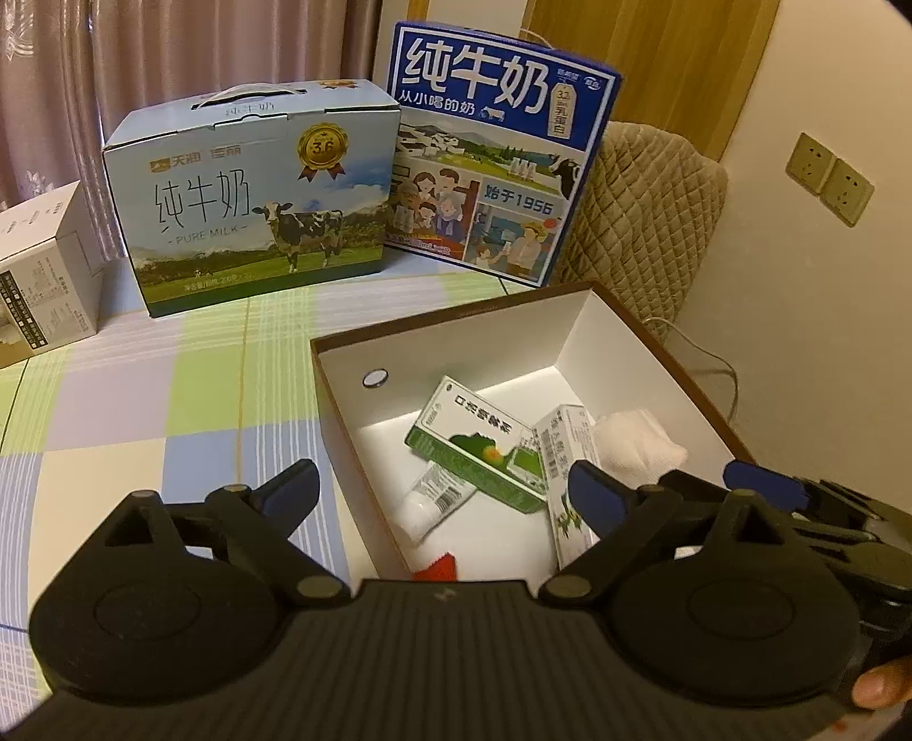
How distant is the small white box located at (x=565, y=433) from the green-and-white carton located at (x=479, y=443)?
0.063 m
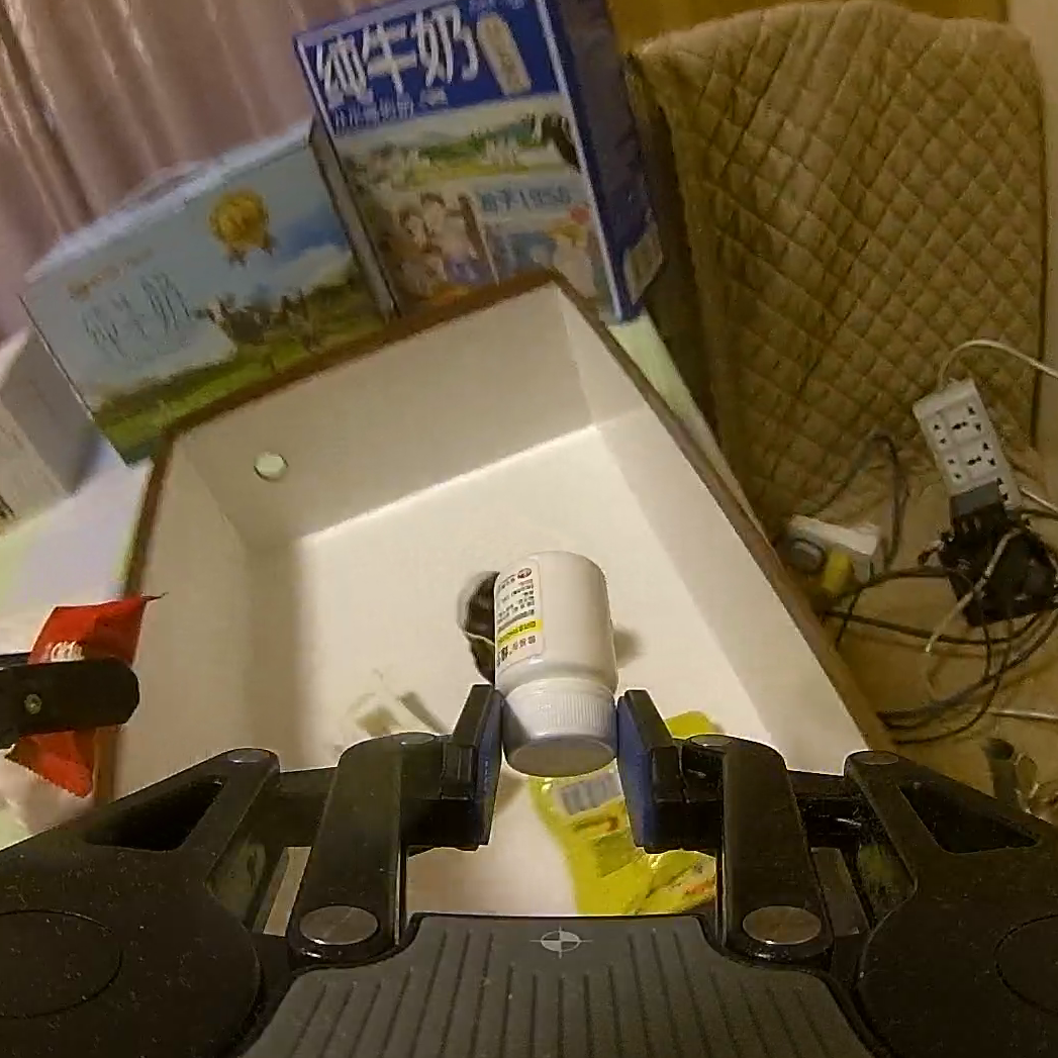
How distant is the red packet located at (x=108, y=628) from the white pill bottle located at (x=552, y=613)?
0.141 m
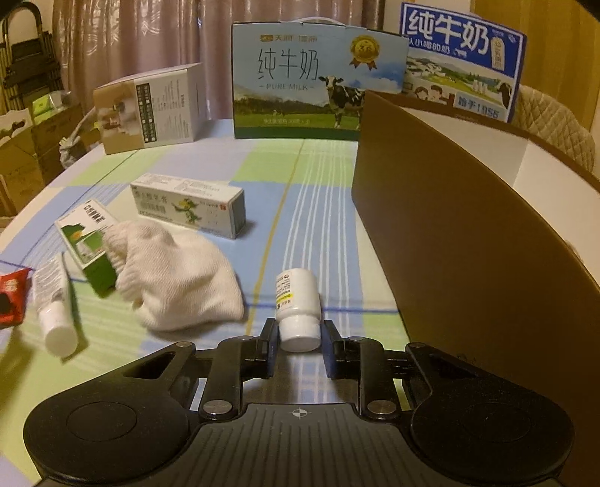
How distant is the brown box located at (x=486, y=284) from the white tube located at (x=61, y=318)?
0.242 m
